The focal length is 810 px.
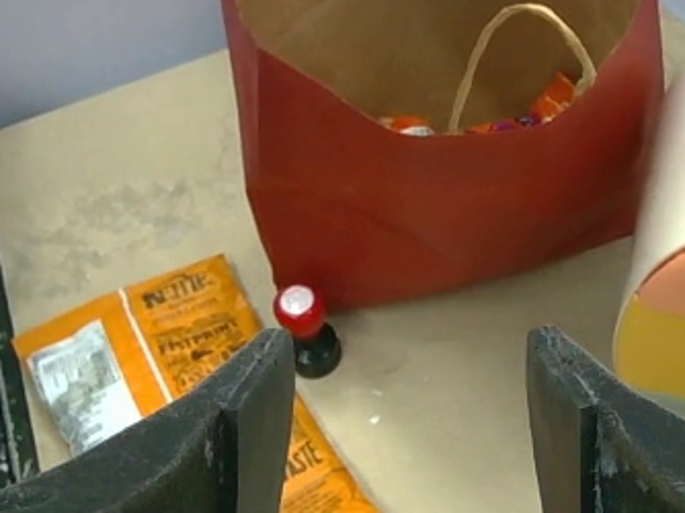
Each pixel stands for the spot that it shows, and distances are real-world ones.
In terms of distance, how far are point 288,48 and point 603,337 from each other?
32.3 cm

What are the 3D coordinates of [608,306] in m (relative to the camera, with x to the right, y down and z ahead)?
(0.205, 0.039, 0.607)

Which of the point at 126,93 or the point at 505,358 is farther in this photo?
the point at 126,93

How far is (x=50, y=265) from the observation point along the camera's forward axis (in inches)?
28.49

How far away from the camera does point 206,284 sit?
658 mm

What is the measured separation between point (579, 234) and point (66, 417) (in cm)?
39.4

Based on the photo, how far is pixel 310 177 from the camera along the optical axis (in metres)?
0.494

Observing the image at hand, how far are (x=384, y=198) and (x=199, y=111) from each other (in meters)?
0.401

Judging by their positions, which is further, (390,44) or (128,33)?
(128,33)

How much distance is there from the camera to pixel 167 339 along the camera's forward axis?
2.043ft

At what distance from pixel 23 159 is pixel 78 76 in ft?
0.402

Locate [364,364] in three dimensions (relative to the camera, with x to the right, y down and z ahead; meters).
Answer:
(0.017, 0.081, 0.611)

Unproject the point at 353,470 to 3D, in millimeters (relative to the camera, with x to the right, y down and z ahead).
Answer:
(9, 148, 558)

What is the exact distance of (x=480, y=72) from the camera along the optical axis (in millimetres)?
681

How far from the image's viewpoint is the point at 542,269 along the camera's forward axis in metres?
0.638

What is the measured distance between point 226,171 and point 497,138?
1.304 feet

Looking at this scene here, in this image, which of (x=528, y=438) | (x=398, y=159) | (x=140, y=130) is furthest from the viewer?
(x=140, y=130)

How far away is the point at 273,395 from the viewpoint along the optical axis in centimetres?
12.6

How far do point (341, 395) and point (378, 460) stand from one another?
60 mm

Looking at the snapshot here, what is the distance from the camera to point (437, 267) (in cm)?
55.9

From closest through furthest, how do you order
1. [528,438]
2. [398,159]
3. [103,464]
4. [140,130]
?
[103,464] < [398,159] < [528,438] < [140,130]

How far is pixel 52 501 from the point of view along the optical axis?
74 mm
